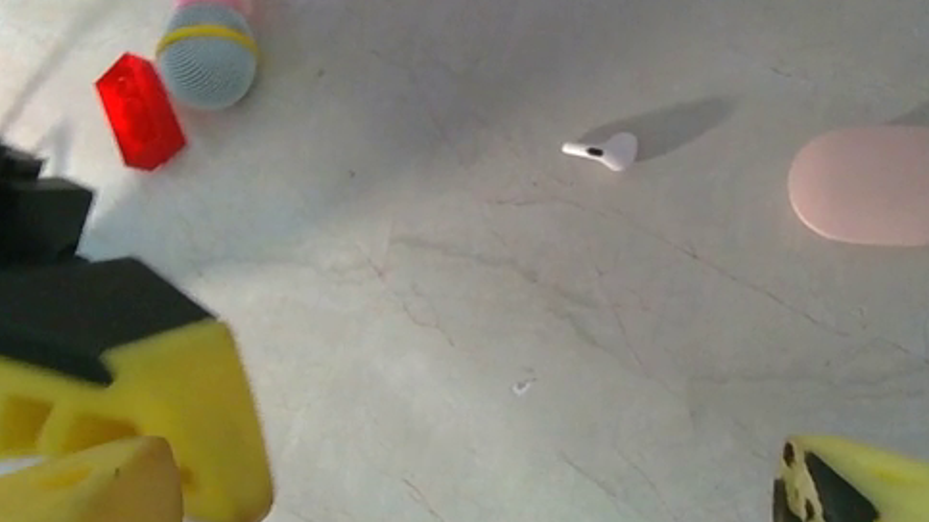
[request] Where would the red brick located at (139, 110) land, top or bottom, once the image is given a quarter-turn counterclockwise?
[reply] bottom
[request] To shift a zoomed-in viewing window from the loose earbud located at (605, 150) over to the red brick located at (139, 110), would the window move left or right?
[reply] left
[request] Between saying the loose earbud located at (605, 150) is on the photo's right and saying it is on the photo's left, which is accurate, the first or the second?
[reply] the first
